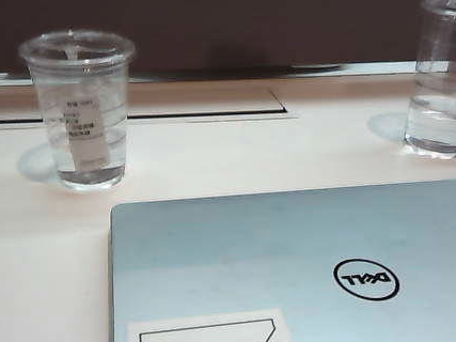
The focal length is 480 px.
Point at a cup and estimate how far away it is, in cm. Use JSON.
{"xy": [76, 66], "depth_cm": 37.9}
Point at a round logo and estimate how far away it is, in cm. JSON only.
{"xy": [368, 280], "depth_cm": 31.5}
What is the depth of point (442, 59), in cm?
46.5
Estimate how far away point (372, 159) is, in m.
0.507
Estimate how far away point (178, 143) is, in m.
0.536
